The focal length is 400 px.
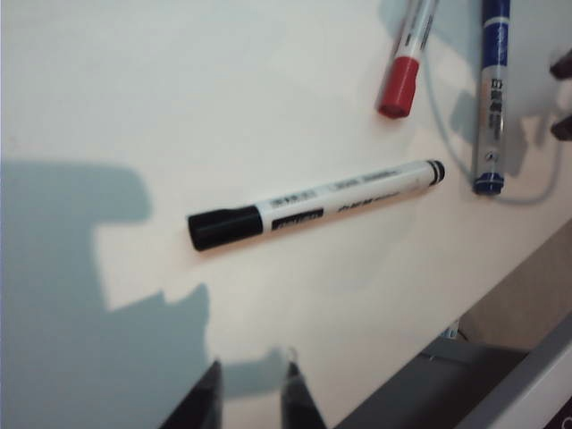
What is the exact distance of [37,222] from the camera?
0.17 meters

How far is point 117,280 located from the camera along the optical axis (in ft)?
0.57

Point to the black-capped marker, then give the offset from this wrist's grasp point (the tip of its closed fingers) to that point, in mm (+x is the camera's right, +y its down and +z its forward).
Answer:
(313,204), offset (19, -43, 101)

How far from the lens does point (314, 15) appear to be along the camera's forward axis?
8.67 inches

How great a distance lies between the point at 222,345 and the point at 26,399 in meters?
0.08

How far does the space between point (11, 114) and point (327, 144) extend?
0.467ft

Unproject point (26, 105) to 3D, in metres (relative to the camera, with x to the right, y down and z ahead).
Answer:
(-0.109, -0.045, 0.167)

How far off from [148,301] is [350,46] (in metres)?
0.17

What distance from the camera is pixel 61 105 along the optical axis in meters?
0.17

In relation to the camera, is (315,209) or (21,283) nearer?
(21,283)

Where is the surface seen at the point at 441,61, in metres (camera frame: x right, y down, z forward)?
(0.091, -0.095, 0.251)

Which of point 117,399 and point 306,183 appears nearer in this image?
point 117,399

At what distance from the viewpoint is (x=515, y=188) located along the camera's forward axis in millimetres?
265

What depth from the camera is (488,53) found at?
257 millimetres

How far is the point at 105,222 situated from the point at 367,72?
158mm

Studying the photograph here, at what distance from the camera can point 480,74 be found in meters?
0.26

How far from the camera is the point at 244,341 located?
0.19m
